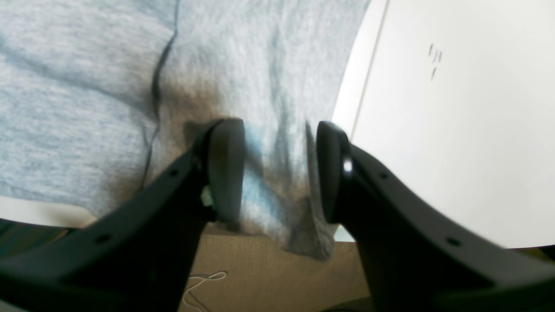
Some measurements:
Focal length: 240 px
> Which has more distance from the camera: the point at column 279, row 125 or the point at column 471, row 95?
point at column 471, row 95
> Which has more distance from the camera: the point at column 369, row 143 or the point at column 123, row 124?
point at column 369, row 143
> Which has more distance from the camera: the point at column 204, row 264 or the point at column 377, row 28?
point at column 204, row 264
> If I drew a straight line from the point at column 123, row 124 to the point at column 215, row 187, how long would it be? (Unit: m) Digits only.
0.060
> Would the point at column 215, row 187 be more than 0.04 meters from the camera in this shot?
yes
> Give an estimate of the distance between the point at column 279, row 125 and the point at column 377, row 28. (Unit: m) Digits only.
0.068
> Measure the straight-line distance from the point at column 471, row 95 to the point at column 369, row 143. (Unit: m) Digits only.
0.065
